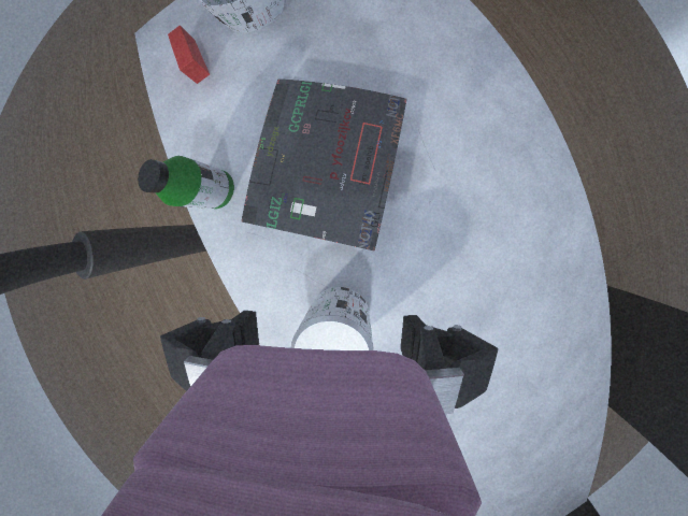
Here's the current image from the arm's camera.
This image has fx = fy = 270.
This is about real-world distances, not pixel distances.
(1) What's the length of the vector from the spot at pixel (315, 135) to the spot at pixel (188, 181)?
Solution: 14.1 cm
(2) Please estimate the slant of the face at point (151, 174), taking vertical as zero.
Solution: 90 degrees
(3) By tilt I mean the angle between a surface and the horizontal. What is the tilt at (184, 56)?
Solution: 1 degree
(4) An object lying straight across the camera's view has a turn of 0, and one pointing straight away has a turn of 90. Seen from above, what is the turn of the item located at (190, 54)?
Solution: 62 degrees
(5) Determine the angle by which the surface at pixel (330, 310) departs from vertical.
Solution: 0 degrees
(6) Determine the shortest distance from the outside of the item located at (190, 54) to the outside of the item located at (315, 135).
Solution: 13.1 cm
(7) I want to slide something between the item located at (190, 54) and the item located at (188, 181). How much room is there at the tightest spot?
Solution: 15.0 cm
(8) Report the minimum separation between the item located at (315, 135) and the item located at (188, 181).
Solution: 3.4 cm
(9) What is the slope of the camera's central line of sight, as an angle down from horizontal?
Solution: 82 degrees
